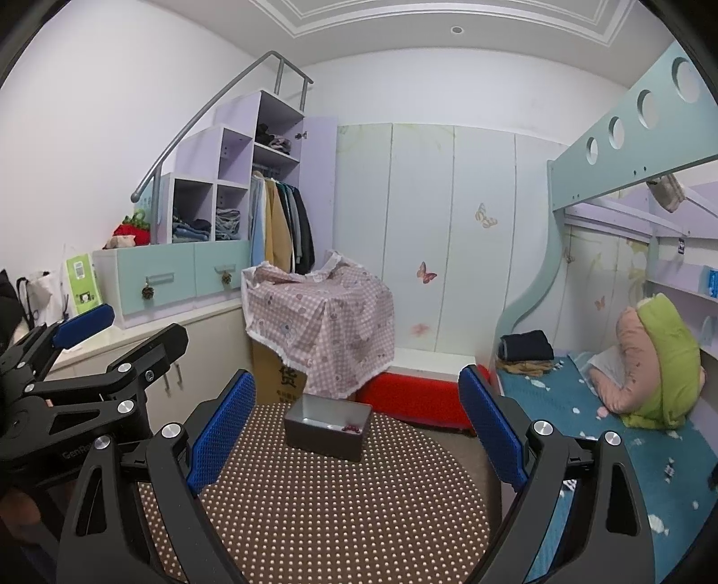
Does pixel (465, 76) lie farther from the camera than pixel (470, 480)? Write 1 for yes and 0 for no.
1

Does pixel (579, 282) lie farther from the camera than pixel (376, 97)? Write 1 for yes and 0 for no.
0

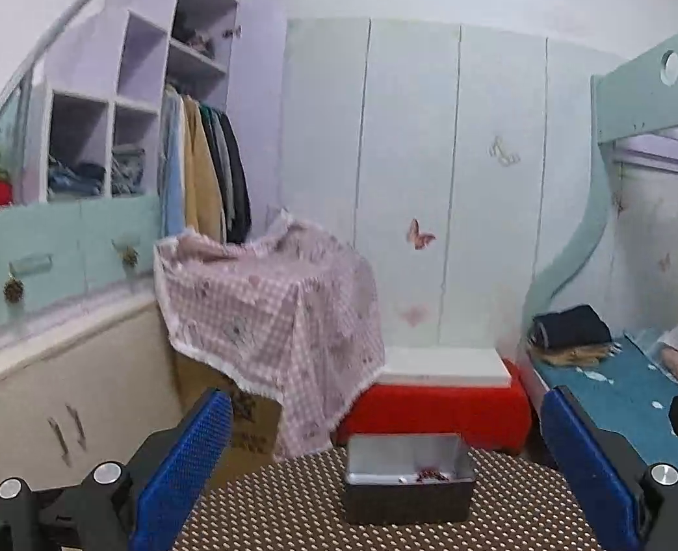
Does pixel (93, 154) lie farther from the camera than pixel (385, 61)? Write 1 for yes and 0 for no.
0

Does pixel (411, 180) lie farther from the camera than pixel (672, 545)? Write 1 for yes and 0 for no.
1

